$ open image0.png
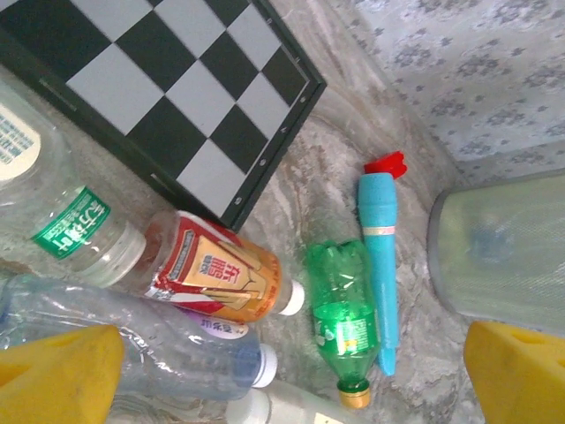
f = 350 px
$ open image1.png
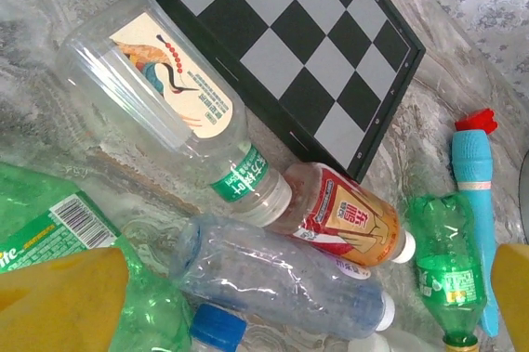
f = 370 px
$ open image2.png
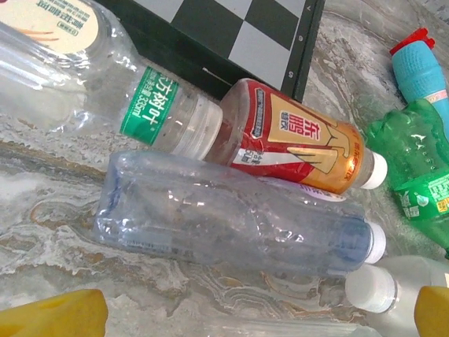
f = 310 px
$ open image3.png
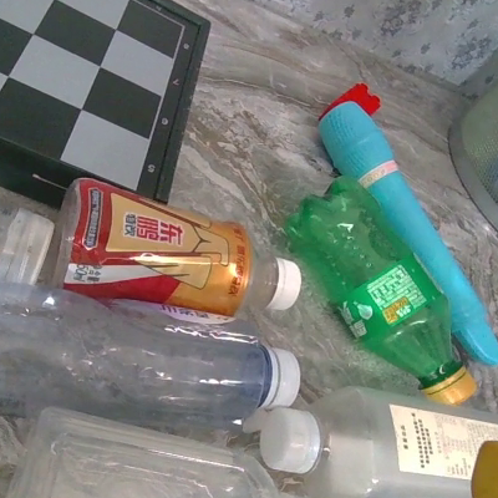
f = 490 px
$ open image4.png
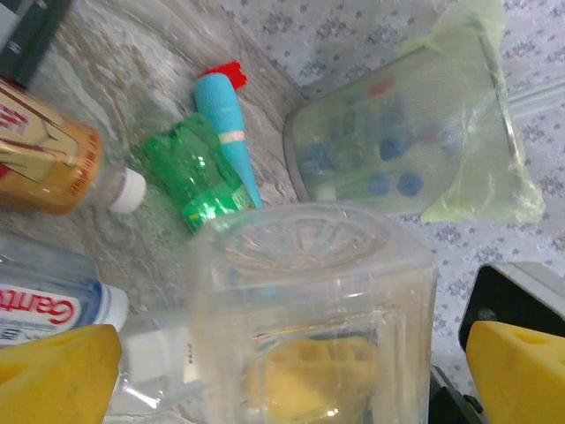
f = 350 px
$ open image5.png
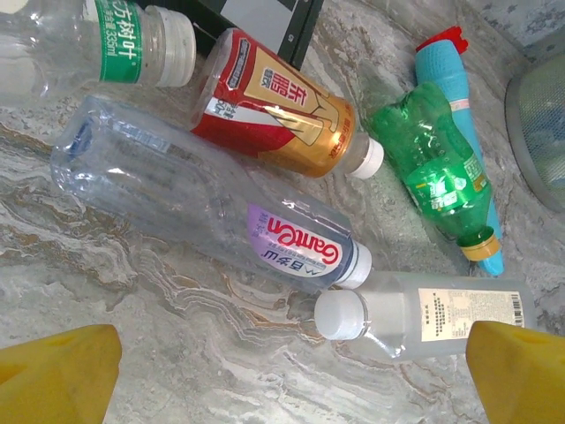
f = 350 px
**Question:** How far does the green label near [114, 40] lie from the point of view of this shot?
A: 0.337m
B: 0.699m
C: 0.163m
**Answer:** C

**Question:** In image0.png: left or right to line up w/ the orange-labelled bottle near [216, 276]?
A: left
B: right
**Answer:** A

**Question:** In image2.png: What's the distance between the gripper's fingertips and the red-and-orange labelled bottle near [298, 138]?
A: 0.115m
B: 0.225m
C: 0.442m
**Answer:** A

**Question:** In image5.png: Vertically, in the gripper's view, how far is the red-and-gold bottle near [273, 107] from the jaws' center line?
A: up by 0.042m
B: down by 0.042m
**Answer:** A

